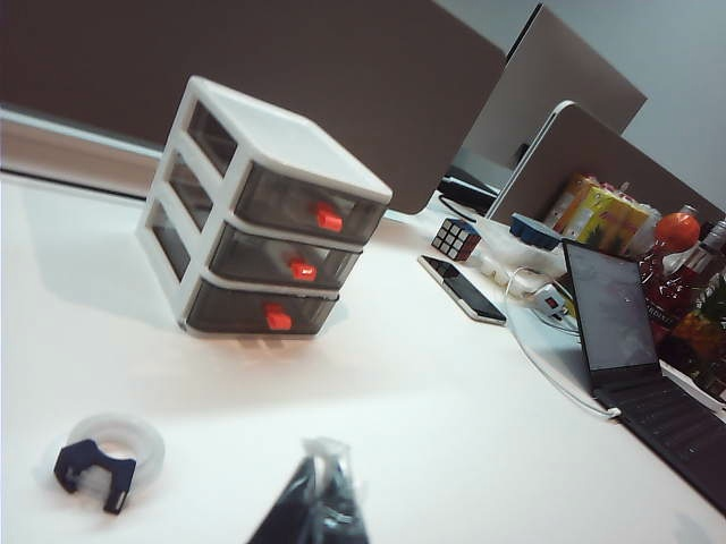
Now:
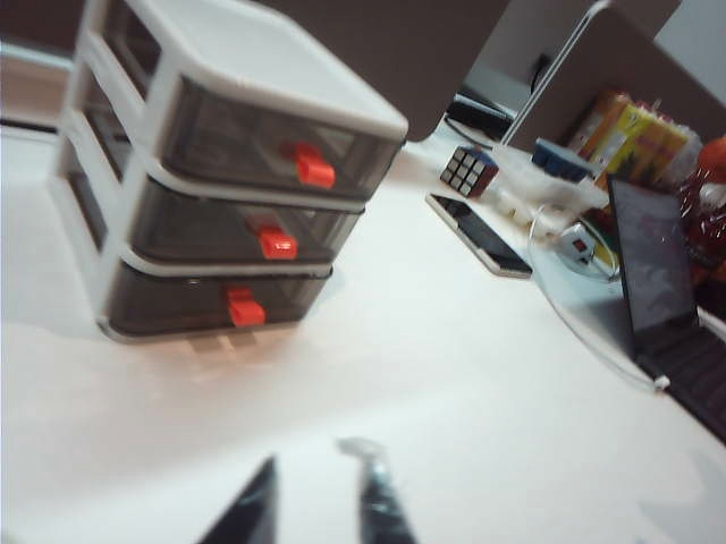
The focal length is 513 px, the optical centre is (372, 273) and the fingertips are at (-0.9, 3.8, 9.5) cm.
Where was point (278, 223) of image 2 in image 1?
[304, 258]
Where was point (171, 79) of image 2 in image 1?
[244, 162]
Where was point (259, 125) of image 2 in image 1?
[295, 191]
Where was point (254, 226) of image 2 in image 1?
[288, 258]
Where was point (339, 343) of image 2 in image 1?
[343, 354]
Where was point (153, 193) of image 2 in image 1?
[226, 232]
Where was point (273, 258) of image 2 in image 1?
[299, 280]
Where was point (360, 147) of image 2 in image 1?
[359, 208]
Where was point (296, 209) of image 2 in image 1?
[316, 247]
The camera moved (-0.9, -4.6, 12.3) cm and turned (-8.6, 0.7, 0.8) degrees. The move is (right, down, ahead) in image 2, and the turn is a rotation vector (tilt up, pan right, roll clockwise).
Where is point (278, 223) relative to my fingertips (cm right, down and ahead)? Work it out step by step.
In image 1: (304, 258)
Lens distortion: small
Without the rotation = (304, 258) rotated by (8.6, -0.7, -0.8) degrees = (296, 181)
Shift in y = 181 - 223 = -42 px
Pixels from centre = 181 - 273 = -92 px
Depth = (focal length * move down - pixels from centre * move ahead) / shift = (513 * (-4.6) - (-92) * 12.3) / (-42) = (-2359.8 - (-1131.6)) / (-42) = -1228.2 / (-42) = 29.2 cm
Right of the camera = (x - centre x) * depth / focal length = (278 - 372) * 29.2 / 513 = -5.4 cm
Down from the camera = (y - centre y) * depth / focal length = (223 - 273) * 29.2 / 513 = -2.8 cm
Offset = (right, down, depth) - fingertips = (-5.4, -2.8, 29.2) - (-0.9, 3.8, 9.5) = (-4.5, -6.6, 19.7) cm
Between the fingers? no
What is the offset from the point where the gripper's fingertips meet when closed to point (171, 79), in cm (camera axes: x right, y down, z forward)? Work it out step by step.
In image 1: (244, 162)
Lens distortion: small
Without the rotation = (244, 162) rotated by (8.6, -0.7, -0.8) degrees = (229, 80)
Shift in x = 229 - 171 = 58 px
Pixels from centre = 229 - 372 = -143 px
Depth = (focal length * move right - pixels from centre * move ahead) / shift = (513 * (-0.9) - (-143) * 12.3) / 58 = (-461.7 - (-1758.9)) / 58 = 1297.2 / 58 = 22.4 cm
Right of the camera = (x - centre x) * depth / focal length = (171 - 372) * 22.4 / 513 = -8.8 cm
Down from the camera = (y - centre y) * depth / focal length = (79 - 273) * 22.4 / 513 = -8.5 cm
Offset = (right, down, depth) - fingertips = (-8.8, -8.5, 22.4) - (-0.9, 3.8, 9.5) = (-7.9, -12.3, 12.9) cm
Between the fingers? no
